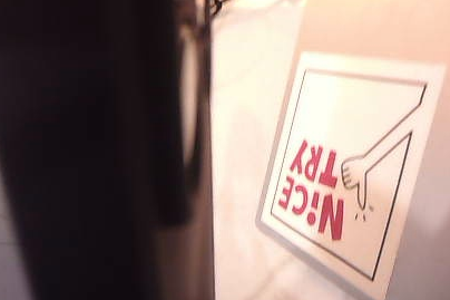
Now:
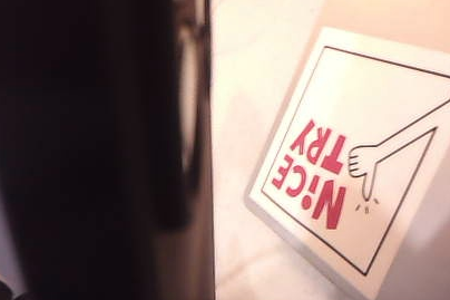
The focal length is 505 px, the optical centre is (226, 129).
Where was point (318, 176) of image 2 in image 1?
[317, 192]
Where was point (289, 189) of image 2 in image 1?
[294, 208]
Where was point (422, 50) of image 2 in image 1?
[389, 62]
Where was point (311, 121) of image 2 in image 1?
[304, 141]
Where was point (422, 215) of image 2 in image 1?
[412, 215]
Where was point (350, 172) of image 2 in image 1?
[344, 184]
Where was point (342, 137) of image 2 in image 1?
[333, 153]
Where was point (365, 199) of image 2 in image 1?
[362, 207]
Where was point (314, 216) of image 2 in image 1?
[320, 231]
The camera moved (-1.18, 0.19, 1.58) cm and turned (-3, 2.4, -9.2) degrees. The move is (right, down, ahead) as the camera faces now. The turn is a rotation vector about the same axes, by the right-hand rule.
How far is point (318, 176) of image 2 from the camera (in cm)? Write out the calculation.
Same point in image 1: (317, 192)
Lens distortion: small
With the camera's turn undone = (317, 192) rotated by (3, -2.4, 9.2) degrees = (286, 177)
Disparity in x = 286 - 318 = -32 px
Pixels from centre = 286 - 226 = 60 px
Depth = (focal length × move right - pixels from centre × move ahead) / disparity = (505 × (-1.18) - 60 × 1.58) / (-32) = (-595.9 - 94.8) / (-32) = -690.7 / (-32) = 21.6 cm
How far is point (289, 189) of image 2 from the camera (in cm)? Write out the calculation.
Same point in image 1: (294, 208)
Lens distortion: small
With the camera's turn undone = (294, 208) rotated by (3, -2.4, 9.2) degrees = (261, 189)
Disparity in x = 261 - 289 = -28 px
Pixels from centre = 261 - 226 = 35 px
Depth = (focal length × move right - pixels from centre × move ahead) / disparity = (505 × (-1.18) - 35 × 1.58) / (-28) = (-595.9 - 55.3) / (-28) = -651.2 / (-28) = 23.3 cm
